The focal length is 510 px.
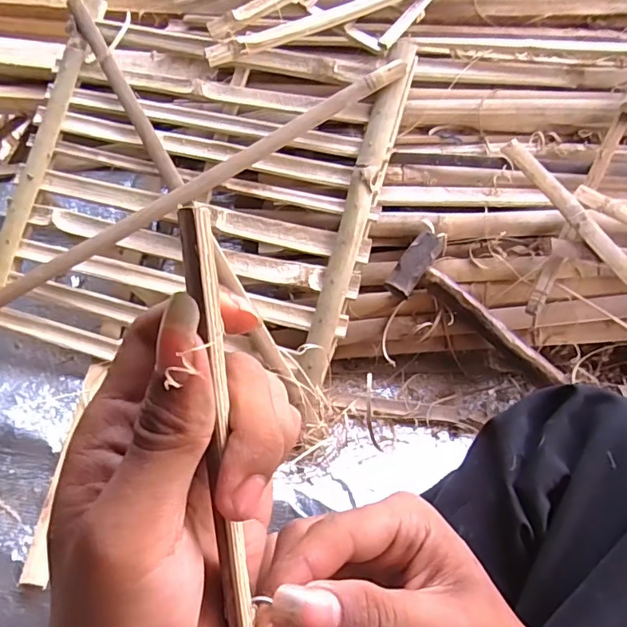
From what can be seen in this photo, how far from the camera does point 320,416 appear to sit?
0.58 metres

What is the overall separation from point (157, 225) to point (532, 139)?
0.52 metres

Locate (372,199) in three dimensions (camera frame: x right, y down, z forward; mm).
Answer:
(71, -138, 617)

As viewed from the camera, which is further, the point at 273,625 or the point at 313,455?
the point at 313,455

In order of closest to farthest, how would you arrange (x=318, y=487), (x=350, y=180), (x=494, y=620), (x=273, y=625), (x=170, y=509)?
(x=170, y=509), (x=273, y=625), (x=494, y=620), (x=318, y=487), (x=350, y=180)

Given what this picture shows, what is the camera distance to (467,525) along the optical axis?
440mm

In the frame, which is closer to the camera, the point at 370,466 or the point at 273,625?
the point at 273,625

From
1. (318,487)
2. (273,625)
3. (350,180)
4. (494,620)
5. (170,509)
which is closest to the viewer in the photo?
(170,509)

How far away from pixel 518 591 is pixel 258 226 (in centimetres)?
46.8

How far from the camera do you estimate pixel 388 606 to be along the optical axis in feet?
0.57

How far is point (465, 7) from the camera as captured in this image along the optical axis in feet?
2.26

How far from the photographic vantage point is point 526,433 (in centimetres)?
44.5

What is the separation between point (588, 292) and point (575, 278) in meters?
0.02

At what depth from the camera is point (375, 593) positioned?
0.574 feet

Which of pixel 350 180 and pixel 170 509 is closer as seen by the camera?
pixel 170 509

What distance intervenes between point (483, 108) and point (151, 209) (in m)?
0.44

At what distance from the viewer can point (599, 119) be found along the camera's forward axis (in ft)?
2.06

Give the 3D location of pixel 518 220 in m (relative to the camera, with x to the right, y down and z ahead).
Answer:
(0.241, -0.109, 0.601)

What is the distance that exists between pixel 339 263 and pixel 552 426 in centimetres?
28.8

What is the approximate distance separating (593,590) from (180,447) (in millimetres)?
381

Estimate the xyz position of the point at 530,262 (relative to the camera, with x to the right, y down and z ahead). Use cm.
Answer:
(25.6, -6.0, 60.6)

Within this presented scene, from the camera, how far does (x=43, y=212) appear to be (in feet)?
2.29

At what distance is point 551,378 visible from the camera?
1.845ft
